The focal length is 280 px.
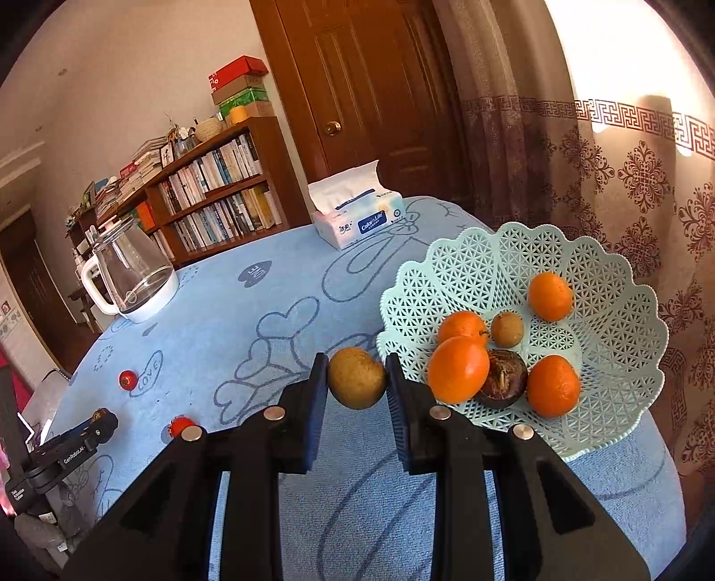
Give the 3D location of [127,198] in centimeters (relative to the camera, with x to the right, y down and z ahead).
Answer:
(-142.2, -59.0, 120.3)

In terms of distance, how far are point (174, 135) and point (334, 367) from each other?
1.567m

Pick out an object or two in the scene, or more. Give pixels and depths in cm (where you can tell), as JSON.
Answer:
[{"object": "small tan-brown fruit", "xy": [356, 378], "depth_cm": 10.7}, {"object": "basket", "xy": [626, 312]}]

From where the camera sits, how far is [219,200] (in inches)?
48.53

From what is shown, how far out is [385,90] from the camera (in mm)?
974

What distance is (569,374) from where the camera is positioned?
12.1cm

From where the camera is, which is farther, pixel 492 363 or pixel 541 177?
pixel 541 177

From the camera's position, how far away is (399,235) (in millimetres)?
395

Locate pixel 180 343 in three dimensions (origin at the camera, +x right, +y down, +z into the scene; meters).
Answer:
(-0.242, 0.069, 0.324)

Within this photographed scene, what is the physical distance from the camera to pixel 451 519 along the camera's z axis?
1.58 inches

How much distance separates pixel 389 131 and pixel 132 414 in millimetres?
1305

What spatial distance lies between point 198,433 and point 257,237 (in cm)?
132.9

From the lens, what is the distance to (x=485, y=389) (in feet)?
0.499

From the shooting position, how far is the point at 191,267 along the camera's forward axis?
1.811ft

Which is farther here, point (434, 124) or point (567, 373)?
point (434, 124)

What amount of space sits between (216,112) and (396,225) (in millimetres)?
1307

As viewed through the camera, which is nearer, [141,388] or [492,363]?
[492,363]

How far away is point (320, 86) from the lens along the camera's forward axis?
1.002 meters
